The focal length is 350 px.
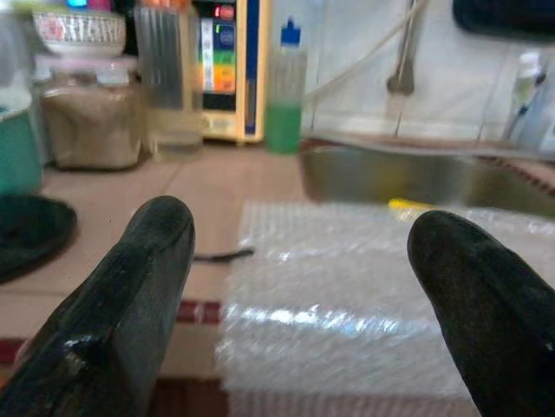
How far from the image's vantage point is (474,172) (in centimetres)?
69.3

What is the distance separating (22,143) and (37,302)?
0.675ft

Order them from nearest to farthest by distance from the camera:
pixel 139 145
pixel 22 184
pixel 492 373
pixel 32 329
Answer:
pixel 492 373 → pixel 32 329 → pixel 22 184 → pixel 139 145

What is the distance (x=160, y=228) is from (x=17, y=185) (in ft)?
1.328

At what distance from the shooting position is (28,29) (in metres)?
0.398

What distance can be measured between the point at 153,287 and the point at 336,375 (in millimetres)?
216

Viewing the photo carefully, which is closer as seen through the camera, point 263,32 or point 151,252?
point 151,252

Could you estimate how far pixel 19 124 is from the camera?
0.368 m

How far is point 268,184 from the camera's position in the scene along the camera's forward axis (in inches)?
18.95

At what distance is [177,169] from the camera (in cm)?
50.4

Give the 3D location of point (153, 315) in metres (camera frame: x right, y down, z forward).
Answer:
(-0.026, 0.021, 0.070)

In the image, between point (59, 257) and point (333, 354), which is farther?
point (59, 257)

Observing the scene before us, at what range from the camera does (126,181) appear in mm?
459

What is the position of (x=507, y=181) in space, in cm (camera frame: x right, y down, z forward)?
(41.4, -5.3, 63.2)

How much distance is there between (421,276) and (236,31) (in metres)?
0.511

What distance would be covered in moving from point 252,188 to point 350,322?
0.855ft

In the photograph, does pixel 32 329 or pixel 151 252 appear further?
pixel 32 329

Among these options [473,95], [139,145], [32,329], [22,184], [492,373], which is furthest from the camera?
[473,95]

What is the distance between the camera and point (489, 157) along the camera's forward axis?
2.245 feet

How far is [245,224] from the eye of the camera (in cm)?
35.2

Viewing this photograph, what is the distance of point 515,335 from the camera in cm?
6.2

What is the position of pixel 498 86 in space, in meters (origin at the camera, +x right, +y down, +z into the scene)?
(0.459, -0.262, 0.731)

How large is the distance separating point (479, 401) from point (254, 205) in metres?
0.330
